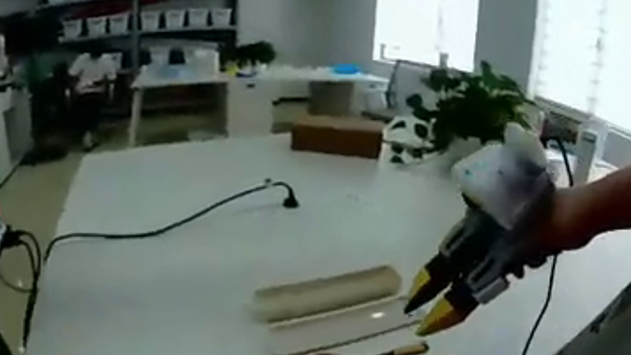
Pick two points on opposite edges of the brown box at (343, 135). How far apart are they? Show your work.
True size: about 29.6 cm
Opposite edges: (292, 129), (381, 140)
Apparent size = sqrt((381 - 292)^2 + (140 - 129)^2) = 90 px
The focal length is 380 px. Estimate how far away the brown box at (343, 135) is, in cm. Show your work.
Depth = focal length * true size / apparent size = 380 * 29.6 / 90 = 125.0 cm
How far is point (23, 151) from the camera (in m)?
3.37
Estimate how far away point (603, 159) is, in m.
1.91
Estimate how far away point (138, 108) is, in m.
3.21
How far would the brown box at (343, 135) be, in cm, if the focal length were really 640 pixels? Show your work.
Depth = focal length * true size / apparent size = 640 * 29.6 / 90 = 210.5 cm
